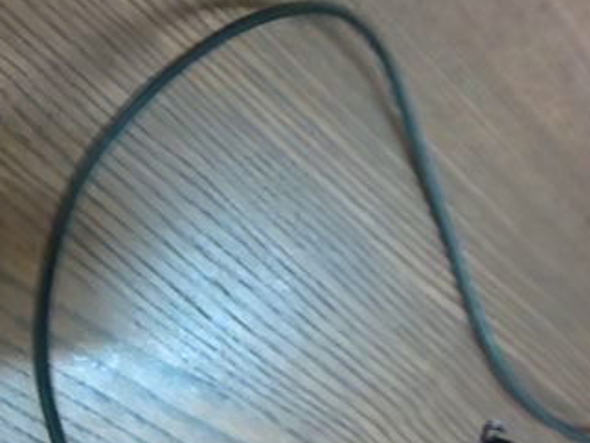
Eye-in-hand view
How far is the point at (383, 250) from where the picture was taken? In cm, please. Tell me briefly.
In camera coordinates, the point at (383, 250) has a depth of 24.3 centimeters.
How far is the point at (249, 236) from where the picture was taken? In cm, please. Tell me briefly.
Looking through the camera, the point at (249, 236) is about 21.7 centimeters away.
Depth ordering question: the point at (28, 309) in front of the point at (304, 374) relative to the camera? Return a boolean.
true
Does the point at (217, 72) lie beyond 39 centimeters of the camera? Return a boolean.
false
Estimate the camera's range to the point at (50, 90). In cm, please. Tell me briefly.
Along the camera's viewing axis, the point at (50, 90) is 18.3 centimeters out.
